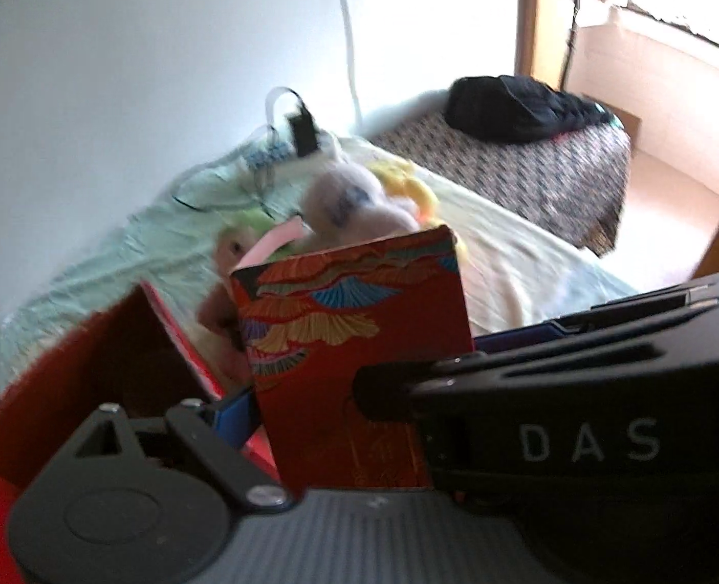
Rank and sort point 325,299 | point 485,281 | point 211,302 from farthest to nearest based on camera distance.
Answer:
point 485,281 → point 211,302 → point 325,299

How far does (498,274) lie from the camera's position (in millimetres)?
414

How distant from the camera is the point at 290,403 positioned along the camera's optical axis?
0.391 ft

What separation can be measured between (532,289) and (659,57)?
2362 millimetres

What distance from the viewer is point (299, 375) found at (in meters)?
0.118

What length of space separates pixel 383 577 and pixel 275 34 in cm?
79.3

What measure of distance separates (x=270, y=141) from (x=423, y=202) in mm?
394

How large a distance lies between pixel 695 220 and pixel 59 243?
2.615 m

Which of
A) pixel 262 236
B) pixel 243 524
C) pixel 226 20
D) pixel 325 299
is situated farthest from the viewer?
pixel 226 20

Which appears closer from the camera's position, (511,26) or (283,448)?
(283,448)

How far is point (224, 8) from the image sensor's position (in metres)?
0.504

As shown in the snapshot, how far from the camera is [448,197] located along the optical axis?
1.698 feet

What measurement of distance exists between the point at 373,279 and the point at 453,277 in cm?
2.6

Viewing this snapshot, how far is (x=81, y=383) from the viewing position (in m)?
0.281

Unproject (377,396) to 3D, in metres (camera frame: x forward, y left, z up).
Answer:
(0.109, -0.005, -0.031)

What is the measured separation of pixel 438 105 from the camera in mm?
1027

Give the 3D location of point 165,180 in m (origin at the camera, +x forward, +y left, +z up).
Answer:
(0.625, 0.366, 0.206)

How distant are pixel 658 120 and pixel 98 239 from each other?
2810mm

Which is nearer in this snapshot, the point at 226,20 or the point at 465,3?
the point at 226,20

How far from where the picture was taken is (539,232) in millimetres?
455

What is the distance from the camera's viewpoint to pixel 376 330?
0.118 m

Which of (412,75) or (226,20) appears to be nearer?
(226,20)

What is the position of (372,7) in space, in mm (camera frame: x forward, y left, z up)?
(695, -20, 652)
